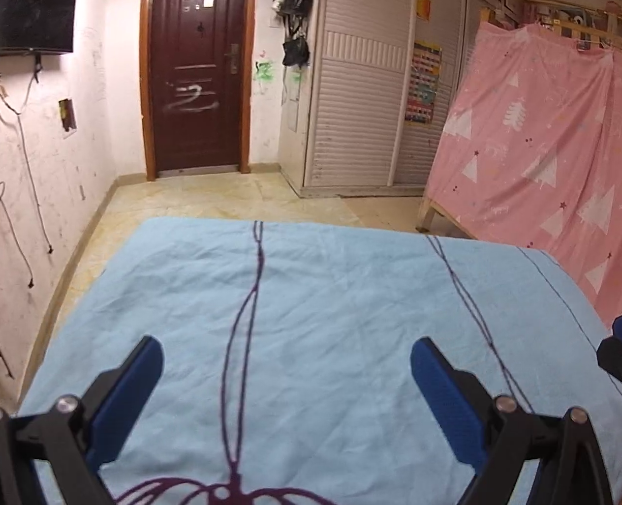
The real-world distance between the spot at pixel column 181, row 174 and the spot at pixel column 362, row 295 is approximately 101.5 in.
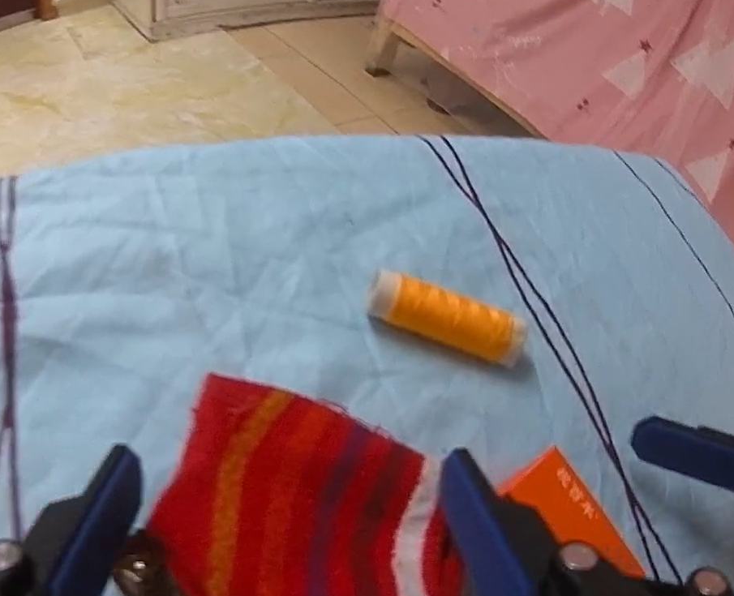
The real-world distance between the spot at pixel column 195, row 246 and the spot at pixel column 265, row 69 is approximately 69.8 in.
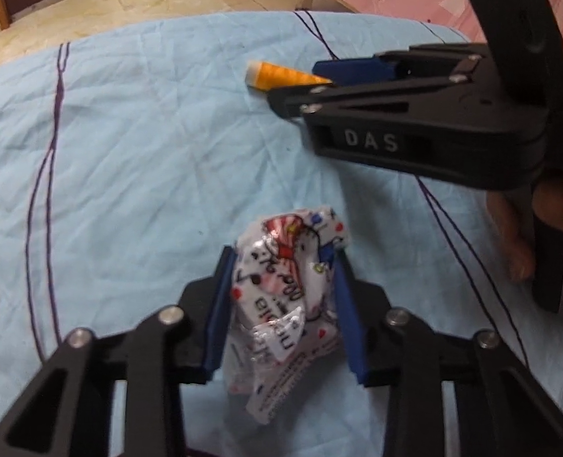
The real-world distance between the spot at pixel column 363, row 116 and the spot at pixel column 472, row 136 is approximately 1.4 in.
